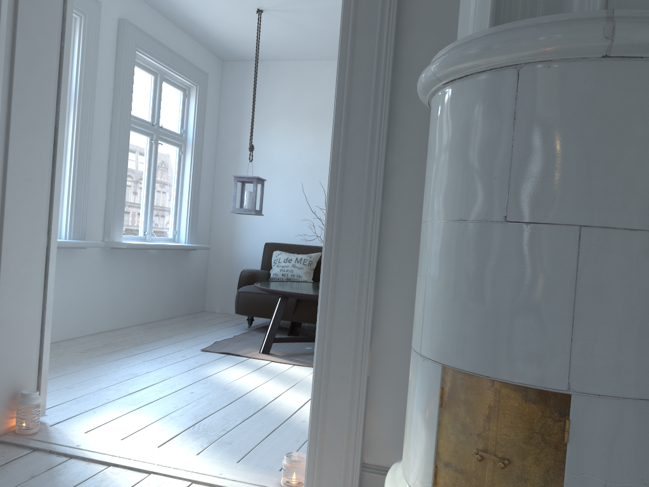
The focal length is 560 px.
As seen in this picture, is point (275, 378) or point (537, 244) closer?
point (537, 244)

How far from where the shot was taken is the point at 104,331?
15.3ft

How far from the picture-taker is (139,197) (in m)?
5.10

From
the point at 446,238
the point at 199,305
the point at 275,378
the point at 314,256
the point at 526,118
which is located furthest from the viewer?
the point at 199,305

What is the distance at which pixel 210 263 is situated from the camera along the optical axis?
6.32m

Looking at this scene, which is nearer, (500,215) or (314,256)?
(500,215)

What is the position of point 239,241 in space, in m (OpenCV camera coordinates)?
(-0.94, -0.13, 6.23)

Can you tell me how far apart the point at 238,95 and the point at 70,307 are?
10.2 ft

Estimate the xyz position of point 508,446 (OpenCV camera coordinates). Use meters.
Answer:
(0.36, 0.38, 1.11)

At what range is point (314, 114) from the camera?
19.7 ft

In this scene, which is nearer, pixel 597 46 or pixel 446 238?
pixel 597 46

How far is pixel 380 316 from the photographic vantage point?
70.7 inches

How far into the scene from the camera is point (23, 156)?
2.24 m

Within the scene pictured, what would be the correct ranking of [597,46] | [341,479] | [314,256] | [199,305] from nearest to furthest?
[597,46] < [341,479] < [314,256] < [199,305]

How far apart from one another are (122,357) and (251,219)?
8.84ft

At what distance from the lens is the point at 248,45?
5.73m

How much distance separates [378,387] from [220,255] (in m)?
4.70

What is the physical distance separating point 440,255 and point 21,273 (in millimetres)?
1803

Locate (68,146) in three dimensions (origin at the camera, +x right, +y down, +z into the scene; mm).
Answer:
(-1841, -770, 4046)

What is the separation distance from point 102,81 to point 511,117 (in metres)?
4.01

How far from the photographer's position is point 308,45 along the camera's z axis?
559 centimetres

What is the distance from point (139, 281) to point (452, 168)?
4321mm

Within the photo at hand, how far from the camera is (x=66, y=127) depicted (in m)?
4.04
